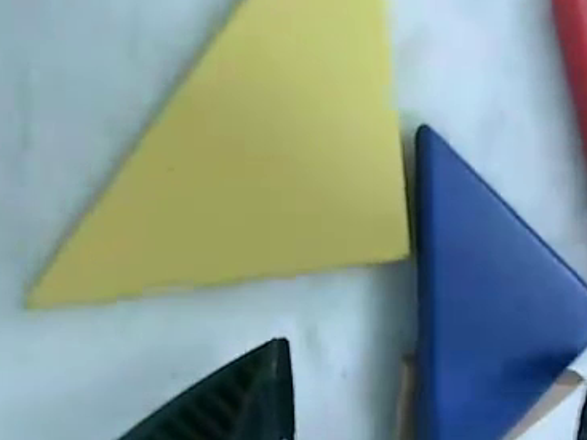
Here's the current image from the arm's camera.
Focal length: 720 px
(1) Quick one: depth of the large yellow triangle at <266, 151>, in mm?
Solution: ~127 mm
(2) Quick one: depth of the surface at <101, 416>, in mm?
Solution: ~141 mm
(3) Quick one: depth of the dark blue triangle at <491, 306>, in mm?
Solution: ~124 mm
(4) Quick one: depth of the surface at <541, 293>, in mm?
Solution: ~123 mm
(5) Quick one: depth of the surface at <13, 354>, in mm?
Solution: ~139 mm
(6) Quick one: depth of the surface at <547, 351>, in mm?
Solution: ~124 mm
